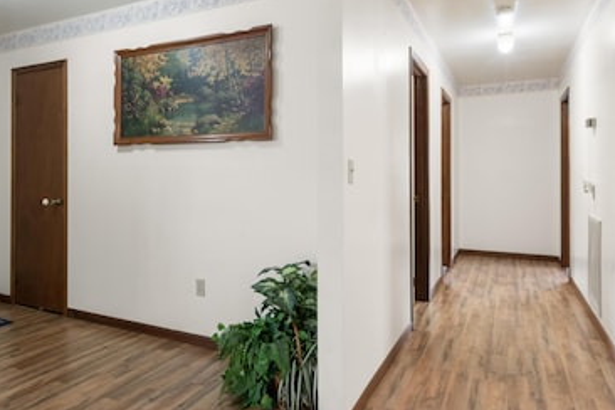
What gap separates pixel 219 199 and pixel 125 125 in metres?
0.97

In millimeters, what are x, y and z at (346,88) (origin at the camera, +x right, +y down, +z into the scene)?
(172, -538, 2281)

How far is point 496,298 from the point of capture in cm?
497

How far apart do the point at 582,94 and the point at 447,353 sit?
102 inches

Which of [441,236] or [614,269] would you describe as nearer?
[614,269]

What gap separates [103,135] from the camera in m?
3.71

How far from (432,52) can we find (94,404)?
4051mm

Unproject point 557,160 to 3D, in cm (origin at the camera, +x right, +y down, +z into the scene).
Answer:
(321, -61, 692)

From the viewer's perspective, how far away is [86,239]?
3.85 metres

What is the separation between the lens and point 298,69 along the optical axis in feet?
9.94

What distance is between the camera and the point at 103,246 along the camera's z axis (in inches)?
149

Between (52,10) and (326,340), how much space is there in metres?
3.17

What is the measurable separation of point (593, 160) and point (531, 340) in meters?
1.40

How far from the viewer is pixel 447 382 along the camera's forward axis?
9.95 feet

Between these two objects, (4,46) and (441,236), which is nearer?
(4,46)

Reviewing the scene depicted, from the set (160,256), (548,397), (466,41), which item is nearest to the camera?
(548,397)

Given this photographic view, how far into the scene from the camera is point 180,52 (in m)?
3.33

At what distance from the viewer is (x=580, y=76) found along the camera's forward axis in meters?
4.59

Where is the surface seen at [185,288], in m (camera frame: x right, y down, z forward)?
(-0.86, 0.57, 3.48)

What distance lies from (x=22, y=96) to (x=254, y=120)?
238cm

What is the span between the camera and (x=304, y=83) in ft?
9.90

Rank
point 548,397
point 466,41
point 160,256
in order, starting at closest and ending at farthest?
point 548,397
point 160,256
point 466,41
